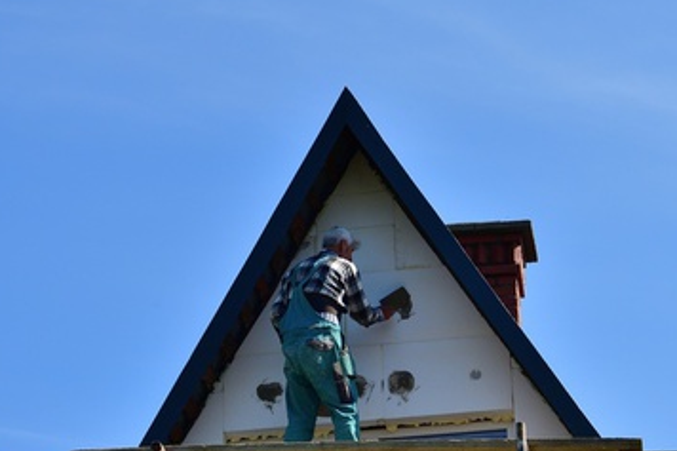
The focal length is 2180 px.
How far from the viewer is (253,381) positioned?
55.6 ft

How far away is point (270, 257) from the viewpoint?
669 inches

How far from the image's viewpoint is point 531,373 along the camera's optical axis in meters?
16.2

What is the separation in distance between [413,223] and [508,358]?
137cm

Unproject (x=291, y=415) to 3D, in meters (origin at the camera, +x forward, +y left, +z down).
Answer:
(16.25, 0.35, 1.42)

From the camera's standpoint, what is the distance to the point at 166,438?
54.1ft

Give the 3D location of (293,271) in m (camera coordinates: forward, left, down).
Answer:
(16.49, 0.34, 0.35)

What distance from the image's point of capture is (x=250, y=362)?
55.8ft

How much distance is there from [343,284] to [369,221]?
1.20 metres

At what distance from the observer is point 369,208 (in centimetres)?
1748

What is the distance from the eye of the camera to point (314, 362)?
52.6ft

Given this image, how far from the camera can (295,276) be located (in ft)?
53.9

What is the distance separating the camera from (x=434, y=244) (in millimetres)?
16808

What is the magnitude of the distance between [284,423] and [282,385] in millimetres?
315

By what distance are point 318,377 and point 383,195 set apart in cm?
206

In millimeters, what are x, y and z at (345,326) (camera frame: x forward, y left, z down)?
(16890, -51, 782)

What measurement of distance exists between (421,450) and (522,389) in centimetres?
198

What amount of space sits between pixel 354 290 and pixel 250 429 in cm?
137
